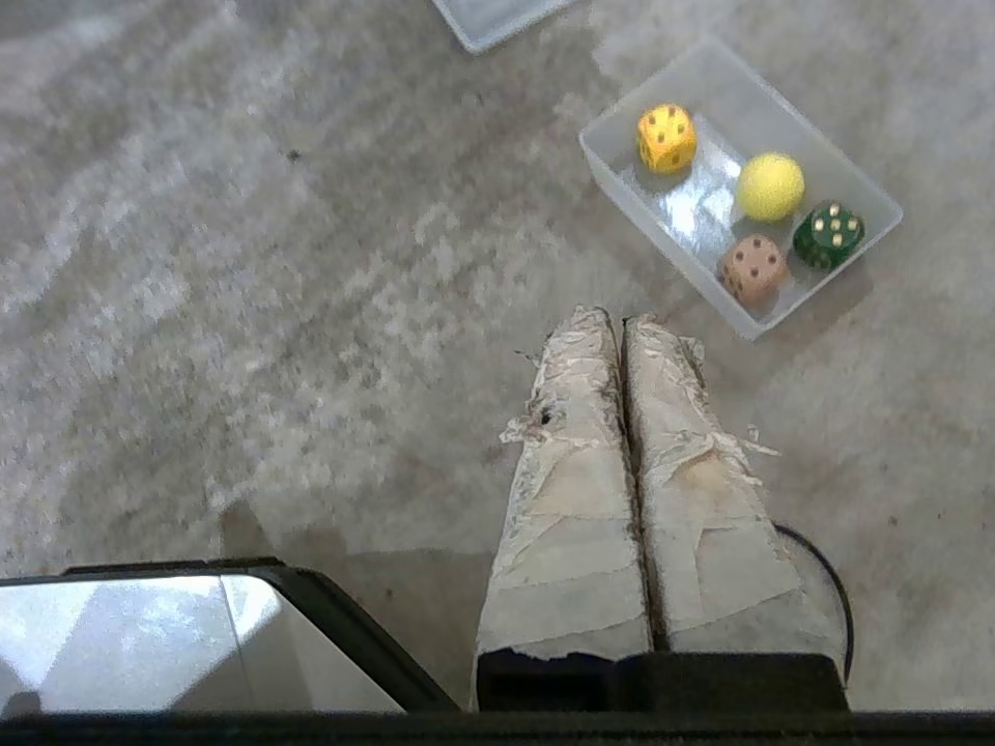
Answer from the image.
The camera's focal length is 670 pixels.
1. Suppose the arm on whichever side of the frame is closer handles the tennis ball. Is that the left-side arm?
no
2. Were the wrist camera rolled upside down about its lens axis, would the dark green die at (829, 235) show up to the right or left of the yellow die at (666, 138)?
left
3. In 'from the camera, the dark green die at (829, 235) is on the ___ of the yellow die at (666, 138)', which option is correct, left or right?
right
